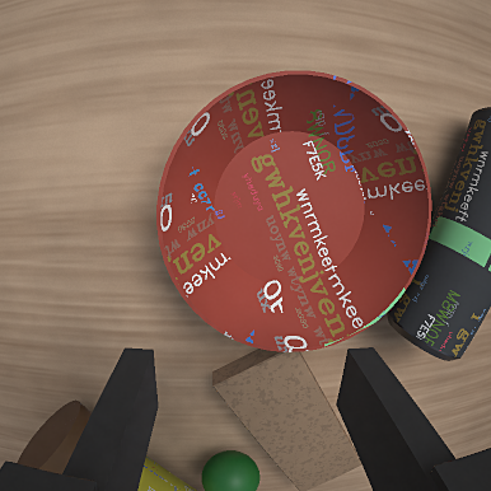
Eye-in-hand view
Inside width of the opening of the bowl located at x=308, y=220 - 12.1 centimeters
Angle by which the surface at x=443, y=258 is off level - 66°
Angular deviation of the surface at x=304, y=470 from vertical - 90°
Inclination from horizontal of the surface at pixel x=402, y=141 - 58°
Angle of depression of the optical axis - 75°
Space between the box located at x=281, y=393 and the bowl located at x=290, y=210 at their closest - 1.8 centimeters
